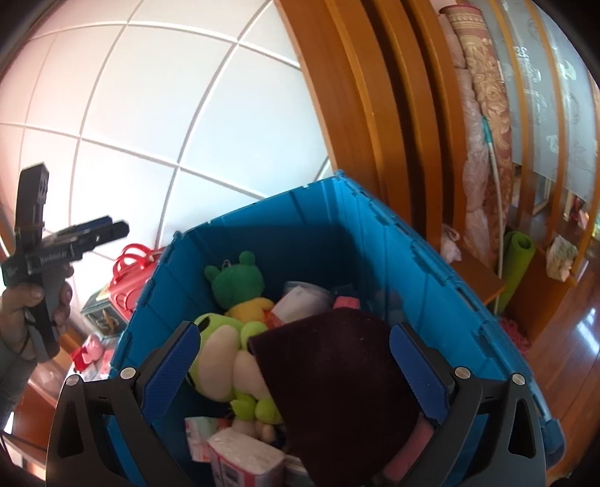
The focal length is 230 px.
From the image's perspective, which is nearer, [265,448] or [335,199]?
[265,448]

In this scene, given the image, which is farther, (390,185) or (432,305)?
(390,185)

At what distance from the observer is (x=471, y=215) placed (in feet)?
2.329

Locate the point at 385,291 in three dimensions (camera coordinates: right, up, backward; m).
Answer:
(0.137, -0.056, -0.328)

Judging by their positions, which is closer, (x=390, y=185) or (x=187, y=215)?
(x=390, y=185)

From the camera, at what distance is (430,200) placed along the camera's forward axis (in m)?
0.637

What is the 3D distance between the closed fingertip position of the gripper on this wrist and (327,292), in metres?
0.383

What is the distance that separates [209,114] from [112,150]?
1.139ft

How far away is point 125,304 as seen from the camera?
0.592 meters

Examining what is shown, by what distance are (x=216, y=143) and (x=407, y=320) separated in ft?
2.101

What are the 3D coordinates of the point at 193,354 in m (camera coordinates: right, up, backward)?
(-0.050, -0.049, -0.097)

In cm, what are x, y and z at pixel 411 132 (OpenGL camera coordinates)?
(33.1, 35.0, -53.2)

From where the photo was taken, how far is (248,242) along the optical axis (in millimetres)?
519

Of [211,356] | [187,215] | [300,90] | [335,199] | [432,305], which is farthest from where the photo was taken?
[187,215]

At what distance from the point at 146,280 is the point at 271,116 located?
1.975 ft

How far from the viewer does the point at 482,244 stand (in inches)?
29.96

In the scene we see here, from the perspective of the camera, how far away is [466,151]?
1.843 feet

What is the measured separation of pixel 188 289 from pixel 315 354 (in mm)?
317

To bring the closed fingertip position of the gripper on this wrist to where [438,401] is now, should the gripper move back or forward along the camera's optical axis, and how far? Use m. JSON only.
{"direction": "back", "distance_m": 0.072}

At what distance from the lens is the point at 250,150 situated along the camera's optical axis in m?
0.618

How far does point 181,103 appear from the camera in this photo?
496mm

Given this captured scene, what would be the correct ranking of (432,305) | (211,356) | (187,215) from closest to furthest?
1. (432,305)
2. (211,356)
3. (187,215)

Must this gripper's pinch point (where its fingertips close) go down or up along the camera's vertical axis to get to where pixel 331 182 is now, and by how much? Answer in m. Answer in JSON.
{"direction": "up", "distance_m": 0.191}

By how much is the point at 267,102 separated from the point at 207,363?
0.646 m

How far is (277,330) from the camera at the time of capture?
0.838 feet

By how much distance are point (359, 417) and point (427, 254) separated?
0.179 metres

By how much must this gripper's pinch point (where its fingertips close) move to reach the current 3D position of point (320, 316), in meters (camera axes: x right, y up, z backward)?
(0.028, -0.036, -0.135)
